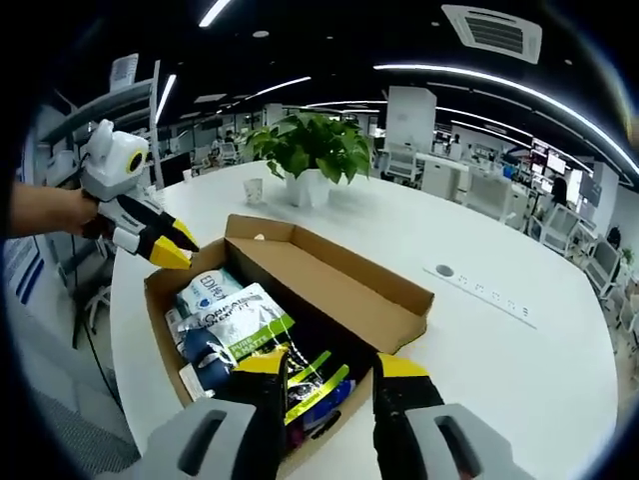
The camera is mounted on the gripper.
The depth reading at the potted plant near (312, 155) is 53 centimeters.
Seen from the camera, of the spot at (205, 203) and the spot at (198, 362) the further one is the spot at (205, 203).
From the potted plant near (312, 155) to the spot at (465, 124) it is 665 centimeters.
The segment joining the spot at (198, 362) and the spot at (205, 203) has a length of 75 centimeters.
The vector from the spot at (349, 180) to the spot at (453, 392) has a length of 62 centimeters.
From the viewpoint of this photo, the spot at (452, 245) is 49 centimeters away.
